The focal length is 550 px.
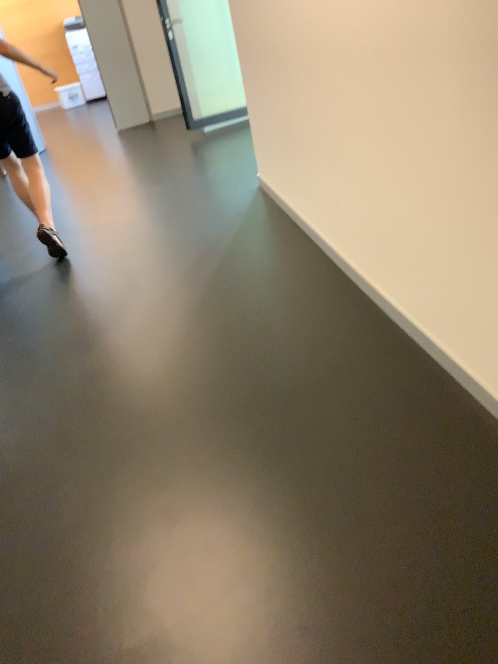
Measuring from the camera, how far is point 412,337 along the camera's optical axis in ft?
7.40

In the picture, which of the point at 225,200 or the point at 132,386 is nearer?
the point at 132,386

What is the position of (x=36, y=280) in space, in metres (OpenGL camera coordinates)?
(-1.36, 0.32, -3.52)

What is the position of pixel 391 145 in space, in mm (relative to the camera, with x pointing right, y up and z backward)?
(508, 662, -1983)

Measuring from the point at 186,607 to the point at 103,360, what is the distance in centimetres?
135

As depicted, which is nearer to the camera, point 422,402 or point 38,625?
point 38,625

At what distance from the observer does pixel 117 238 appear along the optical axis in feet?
12.6

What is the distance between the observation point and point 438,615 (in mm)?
1360

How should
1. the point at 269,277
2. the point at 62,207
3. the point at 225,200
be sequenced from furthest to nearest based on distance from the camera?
the point at 62,207 → the point at 225,200 → the point at 269,277

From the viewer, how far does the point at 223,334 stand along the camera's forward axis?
8.48ft

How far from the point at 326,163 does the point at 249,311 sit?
796 mm

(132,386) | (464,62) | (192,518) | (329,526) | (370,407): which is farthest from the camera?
(132,386)

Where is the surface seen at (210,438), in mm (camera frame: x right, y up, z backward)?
(-147, -399, -2041)

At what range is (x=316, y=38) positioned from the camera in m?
2.33

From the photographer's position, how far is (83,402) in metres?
2.35

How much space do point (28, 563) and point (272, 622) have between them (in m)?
0.81

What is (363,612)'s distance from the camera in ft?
4.59

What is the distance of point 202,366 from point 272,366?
32 cm

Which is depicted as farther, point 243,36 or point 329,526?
point 243,36

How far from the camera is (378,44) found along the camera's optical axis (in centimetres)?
186

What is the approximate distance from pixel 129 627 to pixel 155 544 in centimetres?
25

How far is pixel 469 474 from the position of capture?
5.53 ft

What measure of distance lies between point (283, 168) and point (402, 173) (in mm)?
1522
